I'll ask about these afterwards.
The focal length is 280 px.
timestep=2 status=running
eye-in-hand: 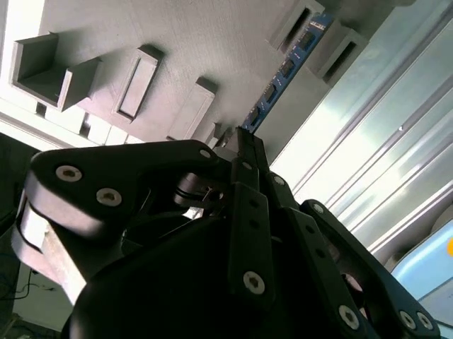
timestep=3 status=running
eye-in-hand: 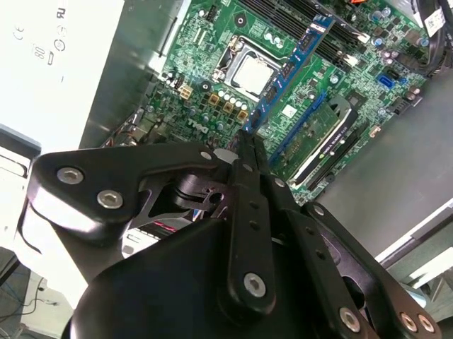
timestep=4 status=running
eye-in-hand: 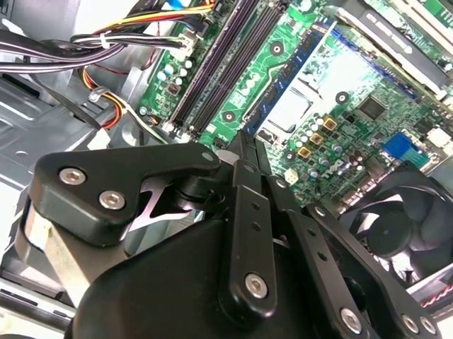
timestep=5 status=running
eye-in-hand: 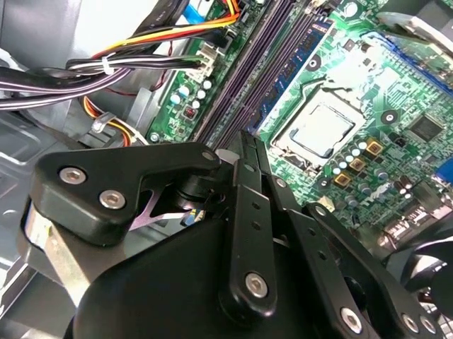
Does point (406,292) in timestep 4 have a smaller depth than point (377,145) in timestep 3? Yes
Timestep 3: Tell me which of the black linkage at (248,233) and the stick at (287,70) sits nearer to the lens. black linkage
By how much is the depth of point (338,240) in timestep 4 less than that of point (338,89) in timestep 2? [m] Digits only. 0.108
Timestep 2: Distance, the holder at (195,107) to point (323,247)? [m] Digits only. 0.157
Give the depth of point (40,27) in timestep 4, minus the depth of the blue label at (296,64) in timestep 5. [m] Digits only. 0.064
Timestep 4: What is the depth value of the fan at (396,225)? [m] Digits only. 0.204
